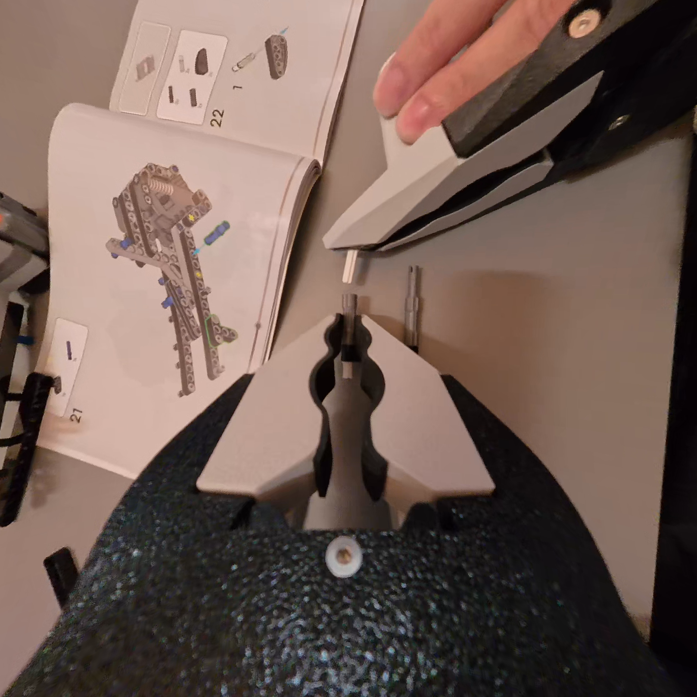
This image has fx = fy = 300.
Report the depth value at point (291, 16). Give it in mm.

about 167 millimetres

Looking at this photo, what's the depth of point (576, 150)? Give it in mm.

about 122 millimetres

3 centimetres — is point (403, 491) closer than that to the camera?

nope

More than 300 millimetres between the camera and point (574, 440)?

nope

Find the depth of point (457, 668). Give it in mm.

about 39 millimetres

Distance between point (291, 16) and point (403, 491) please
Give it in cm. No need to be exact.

about 24 centimetres

